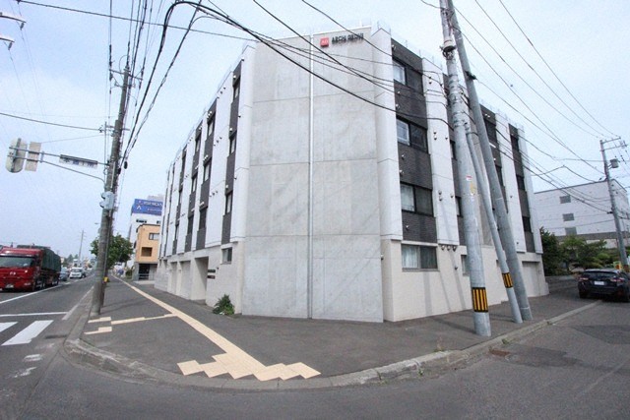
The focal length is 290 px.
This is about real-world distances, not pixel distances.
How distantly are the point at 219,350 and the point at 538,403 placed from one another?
555 cm

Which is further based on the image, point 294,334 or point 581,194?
point 581,194

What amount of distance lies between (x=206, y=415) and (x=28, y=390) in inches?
114

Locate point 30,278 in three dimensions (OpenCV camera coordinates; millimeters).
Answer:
(-18414, 4453, 18766)

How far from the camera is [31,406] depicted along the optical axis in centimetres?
374

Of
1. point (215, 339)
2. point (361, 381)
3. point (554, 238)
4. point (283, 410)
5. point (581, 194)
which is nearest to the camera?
point (283, 410)

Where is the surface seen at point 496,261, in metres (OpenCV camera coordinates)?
(9.13, 2.57, 14.60)

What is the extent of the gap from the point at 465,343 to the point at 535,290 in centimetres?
1477

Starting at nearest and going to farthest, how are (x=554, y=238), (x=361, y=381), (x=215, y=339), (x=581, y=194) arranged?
(x=361, y=381) < (x=215, y=339) < (x=554, y=238) < (x=581, y=194)

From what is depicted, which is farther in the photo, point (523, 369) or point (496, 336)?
point (496, 336)

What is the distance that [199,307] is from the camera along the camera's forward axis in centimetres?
1265

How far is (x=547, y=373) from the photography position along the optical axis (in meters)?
5.06

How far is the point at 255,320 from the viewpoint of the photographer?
9.55 meters

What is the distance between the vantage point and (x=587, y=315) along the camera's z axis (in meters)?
10.8

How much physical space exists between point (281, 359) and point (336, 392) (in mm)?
1641

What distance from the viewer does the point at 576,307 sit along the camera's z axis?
12281 mm

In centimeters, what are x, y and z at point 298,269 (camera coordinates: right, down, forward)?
(-57, 207, 1020)

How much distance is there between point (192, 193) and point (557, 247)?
29.6 m

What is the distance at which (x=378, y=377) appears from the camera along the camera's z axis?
4.81 m

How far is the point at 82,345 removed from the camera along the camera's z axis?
635 cm

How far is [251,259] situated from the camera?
35.0 ft

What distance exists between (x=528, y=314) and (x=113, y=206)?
49.3ft

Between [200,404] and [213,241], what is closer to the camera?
[200,404]
